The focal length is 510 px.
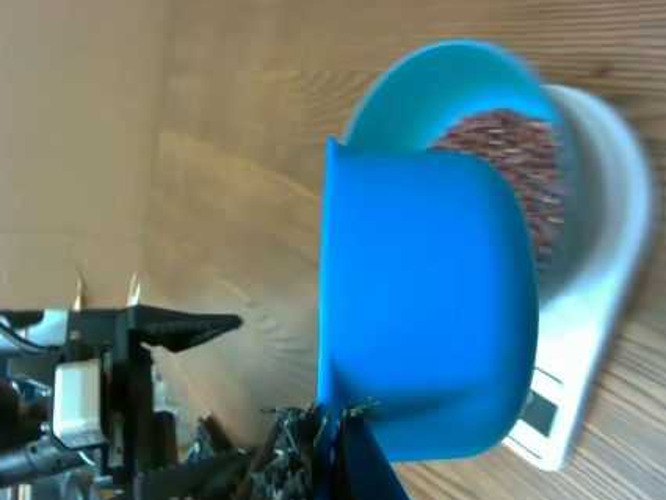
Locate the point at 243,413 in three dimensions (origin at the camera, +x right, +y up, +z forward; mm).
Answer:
(-114, -209, 652)

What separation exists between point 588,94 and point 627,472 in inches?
8.37

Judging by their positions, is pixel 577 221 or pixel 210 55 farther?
pixel 210 55

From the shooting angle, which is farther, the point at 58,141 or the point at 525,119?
the point at 58,141

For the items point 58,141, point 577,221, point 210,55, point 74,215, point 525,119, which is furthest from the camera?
point 74,215

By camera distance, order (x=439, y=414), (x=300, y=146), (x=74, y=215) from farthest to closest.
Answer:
(x=74, y=215)
(x=300, y=146)
(x=439, y=414)

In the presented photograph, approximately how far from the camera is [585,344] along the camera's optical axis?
27.9cm

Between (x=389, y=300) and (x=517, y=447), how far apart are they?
0.874 ft

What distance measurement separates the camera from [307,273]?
542 mm

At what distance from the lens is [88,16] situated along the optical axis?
32.68 inches

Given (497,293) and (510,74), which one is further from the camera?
(510,74)

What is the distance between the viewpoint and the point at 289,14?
0.589 m

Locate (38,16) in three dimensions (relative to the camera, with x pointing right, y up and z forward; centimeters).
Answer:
(-46.4, 36.8, 79.5)

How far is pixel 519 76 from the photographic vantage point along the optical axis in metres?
0.238

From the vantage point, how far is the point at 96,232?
3.177 feet

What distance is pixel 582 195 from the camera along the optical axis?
0.726ft

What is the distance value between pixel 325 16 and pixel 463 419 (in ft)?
1.680

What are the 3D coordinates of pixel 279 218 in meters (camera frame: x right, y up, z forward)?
(-0.062, 0.036, 0.591)

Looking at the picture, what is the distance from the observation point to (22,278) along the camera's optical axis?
0.928 metres

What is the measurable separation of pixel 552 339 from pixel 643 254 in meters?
0.067

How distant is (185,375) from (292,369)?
1.072ft

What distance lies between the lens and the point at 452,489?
37.9cm

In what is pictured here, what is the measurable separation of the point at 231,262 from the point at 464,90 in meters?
0.464
